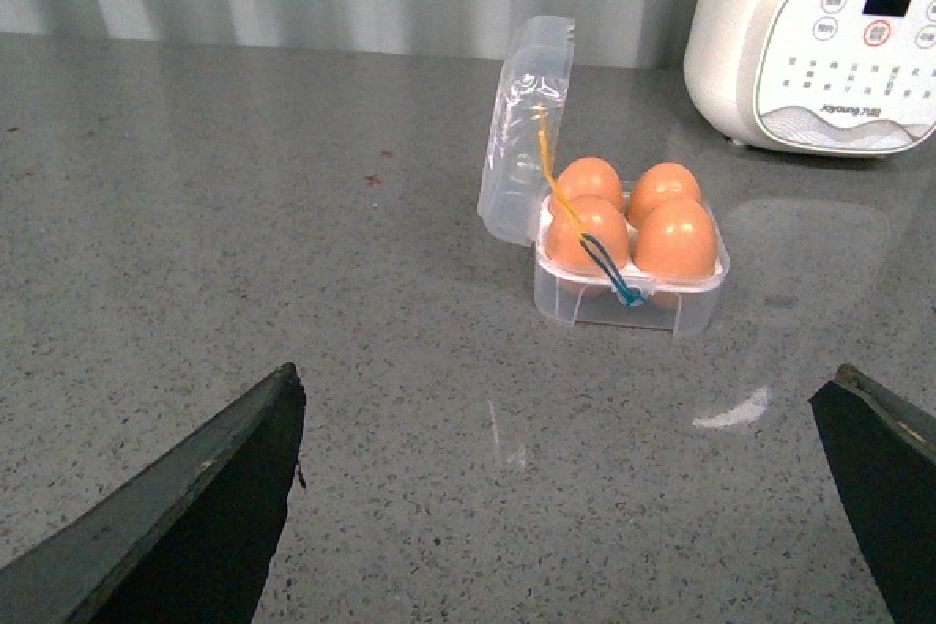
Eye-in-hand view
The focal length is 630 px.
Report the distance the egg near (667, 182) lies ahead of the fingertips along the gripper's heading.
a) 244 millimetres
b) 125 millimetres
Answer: a)
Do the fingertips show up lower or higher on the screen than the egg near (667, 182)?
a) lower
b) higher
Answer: a)
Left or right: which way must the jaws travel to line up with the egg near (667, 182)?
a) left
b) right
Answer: b)
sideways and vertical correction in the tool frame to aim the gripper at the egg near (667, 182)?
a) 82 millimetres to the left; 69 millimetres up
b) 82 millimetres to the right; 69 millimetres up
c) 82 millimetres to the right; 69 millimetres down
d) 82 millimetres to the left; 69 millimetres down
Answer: c)
